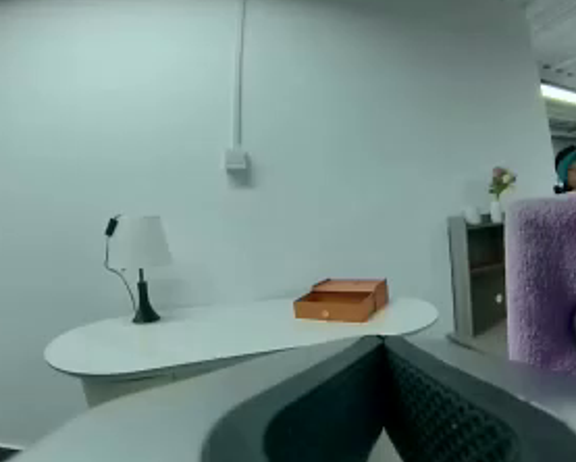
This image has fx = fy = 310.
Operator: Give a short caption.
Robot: Lamp and open box on a white table
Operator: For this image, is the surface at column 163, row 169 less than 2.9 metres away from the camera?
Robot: yes
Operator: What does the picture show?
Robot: A robot gripper's view of a white table with a lamp and an open orange-brown box against a plain wall, with a purple fuzzy item and a grey shelf on the right.
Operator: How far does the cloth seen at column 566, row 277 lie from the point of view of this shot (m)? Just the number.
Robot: 0.10
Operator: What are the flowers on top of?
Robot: The grey shelf unit
